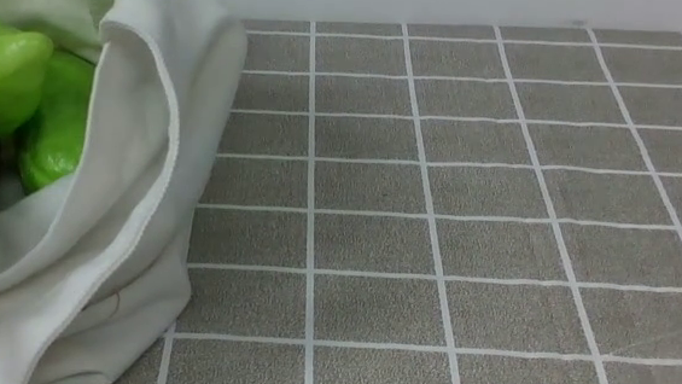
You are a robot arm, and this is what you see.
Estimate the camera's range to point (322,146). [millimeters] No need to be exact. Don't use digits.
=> Four hundred ninety-one millimetres.
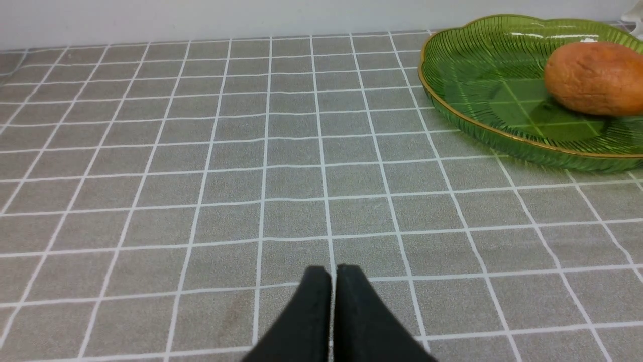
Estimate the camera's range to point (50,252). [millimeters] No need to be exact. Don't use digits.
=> Two hundred ninety-one millimetres.
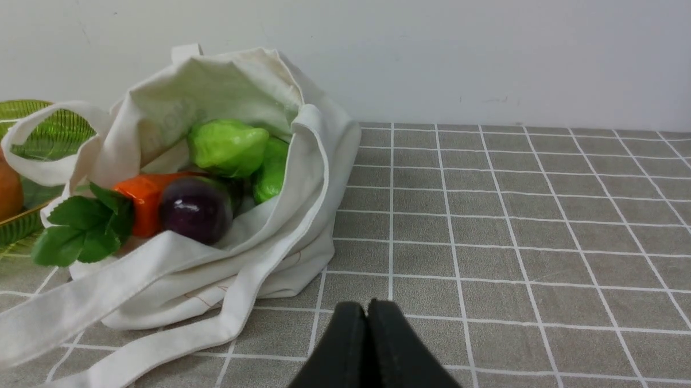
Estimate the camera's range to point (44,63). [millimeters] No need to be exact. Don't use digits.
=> Five hundred seventy-seven millimetres.
